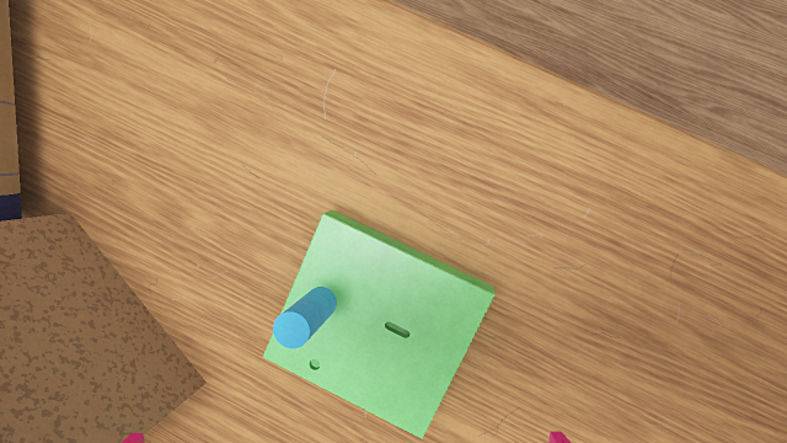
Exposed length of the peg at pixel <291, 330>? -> roughly 1.7 inches
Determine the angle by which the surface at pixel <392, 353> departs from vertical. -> roughly 90°
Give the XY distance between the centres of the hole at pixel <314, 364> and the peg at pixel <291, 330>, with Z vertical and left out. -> roughly 1.3 inches
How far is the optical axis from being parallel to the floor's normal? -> roughly 11°
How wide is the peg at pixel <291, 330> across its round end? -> roughly 0.6 inches
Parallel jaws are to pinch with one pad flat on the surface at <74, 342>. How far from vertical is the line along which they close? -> roughly 90°
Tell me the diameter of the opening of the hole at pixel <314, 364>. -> roughly 0.2 inches
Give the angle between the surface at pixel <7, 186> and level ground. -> roughly 74°
